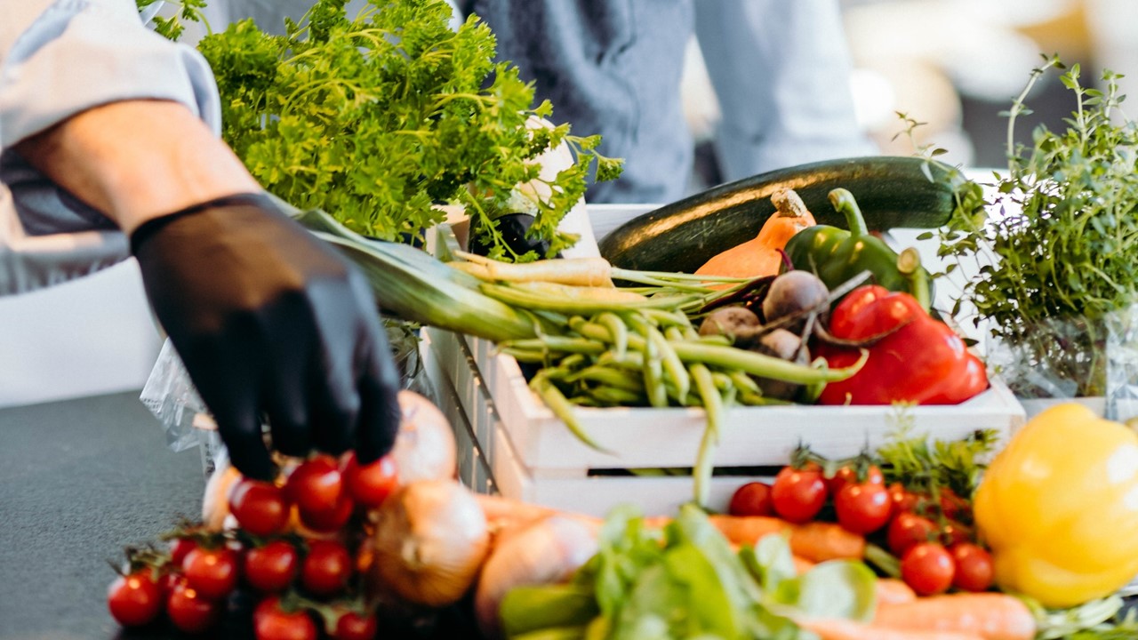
Operator: Is the dark green zucchini at [750, 207] or is the carrot at [872, 632] the farther one from the camera?
Robot: I think the dark green zucchini.
Operator: I need to know which is nearer the camera, the green bean at [763, 363] or the black latex glove.
Robot: I'd say the black latex glove.
Operator: I need the width of the black latex glove. (Unit: cm)
Robot: The black latex glove: about 9.9 centimetres.
Operator: How distant is the dark green zucchini at [750, 207] from the green bean at [763, 363] (cm)?
Robot: About 42.5 centimetres apart.
